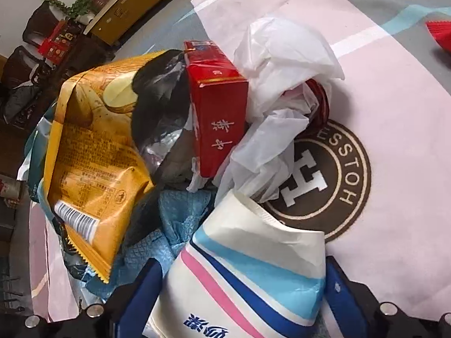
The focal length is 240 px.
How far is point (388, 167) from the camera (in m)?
0.109
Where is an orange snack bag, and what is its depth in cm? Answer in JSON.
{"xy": [92, 162], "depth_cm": 10.9}
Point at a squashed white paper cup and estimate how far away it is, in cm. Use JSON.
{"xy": [247, 296], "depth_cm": 9.3}
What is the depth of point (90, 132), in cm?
10.3
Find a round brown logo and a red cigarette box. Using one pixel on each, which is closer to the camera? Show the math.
Round brown logo: pixel (330, 182), depth ≈ 12.3 cm
Red cigarette box: pixel (219, 110), depth ≈ 9.8 cm
Depths: 9.8 < 12.3
Answer: red cigarette box
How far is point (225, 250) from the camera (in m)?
0.098
